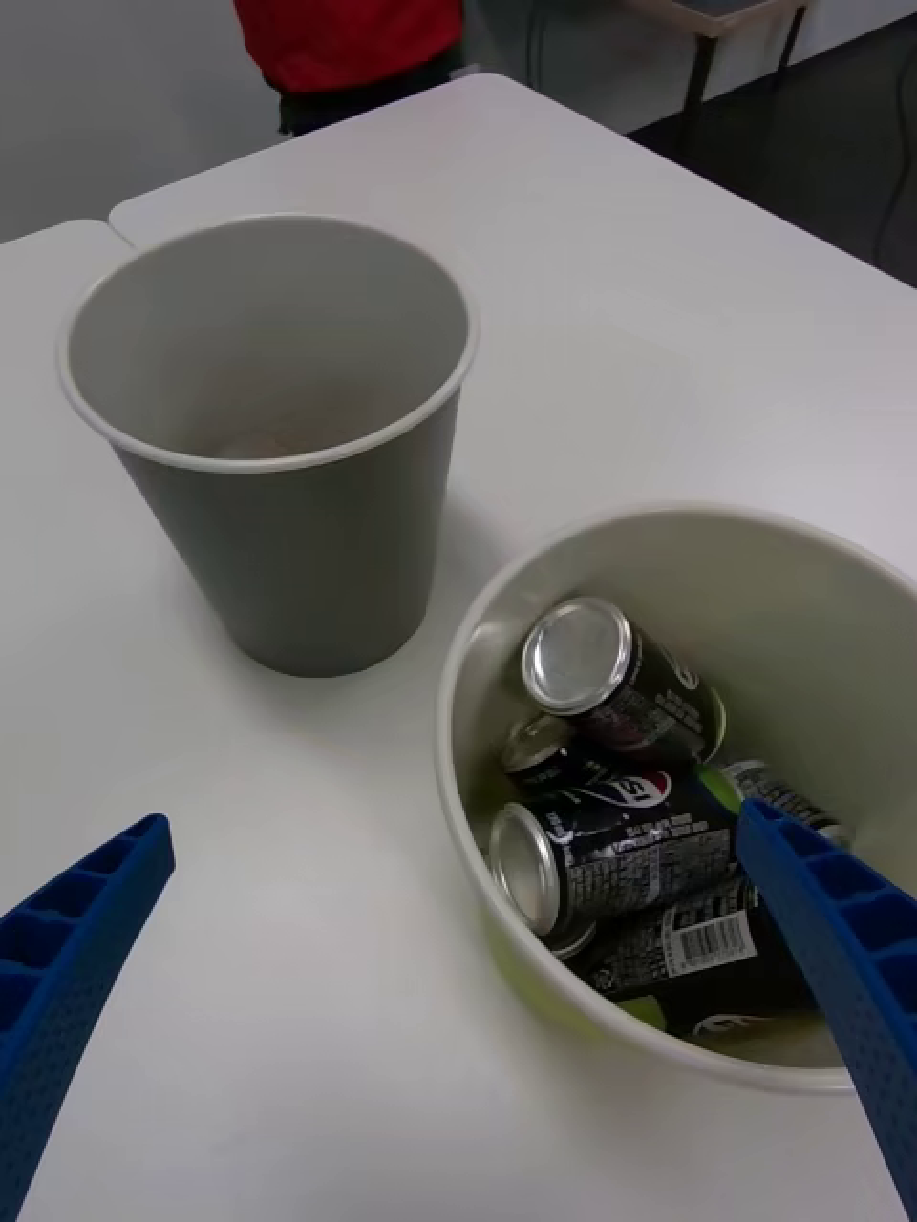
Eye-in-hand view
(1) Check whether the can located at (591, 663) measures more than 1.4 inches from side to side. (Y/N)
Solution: Y
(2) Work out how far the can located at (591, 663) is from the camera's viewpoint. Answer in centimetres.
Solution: roughly 31.1 centimetres
